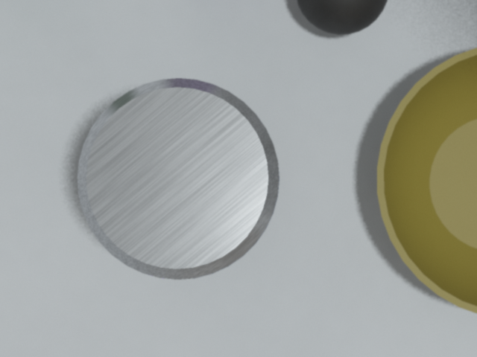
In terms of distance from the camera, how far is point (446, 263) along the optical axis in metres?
0.456

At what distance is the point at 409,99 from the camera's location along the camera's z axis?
439 millimetres

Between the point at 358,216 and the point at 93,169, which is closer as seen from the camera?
the point at 93,169

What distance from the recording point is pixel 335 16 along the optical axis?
44.4 centimetres

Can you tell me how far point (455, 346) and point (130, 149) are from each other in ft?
0.639

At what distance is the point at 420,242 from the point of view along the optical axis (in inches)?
17.91

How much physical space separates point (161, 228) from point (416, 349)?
6.46 inches

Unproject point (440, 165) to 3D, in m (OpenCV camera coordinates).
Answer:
(0.094, -0.006, 0.470)

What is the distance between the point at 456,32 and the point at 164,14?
0.138 m

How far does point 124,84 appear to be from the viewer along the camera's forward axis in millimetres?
479

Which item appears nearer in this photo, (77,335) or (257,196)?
(257,196)

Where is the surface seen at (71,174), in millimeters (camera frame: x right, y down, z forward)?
(-79, -2, 477)

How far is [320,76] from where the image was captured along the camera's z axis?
1.566 ft

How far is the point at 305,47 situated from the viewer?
0.478m

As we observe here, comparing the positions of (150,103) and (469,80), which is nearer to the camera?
(150,103)

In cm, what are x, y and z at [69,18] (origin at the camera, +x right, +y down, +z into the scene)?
(-8.0, -7.6, 48.1)

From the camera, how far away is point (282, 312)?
0.472m

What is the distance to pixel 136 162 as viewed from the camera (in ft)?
1.203

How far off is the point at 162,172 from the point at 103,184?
22 mm

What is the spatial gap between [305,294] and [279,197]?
0.047m

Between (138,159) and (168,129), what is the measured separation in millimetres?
16
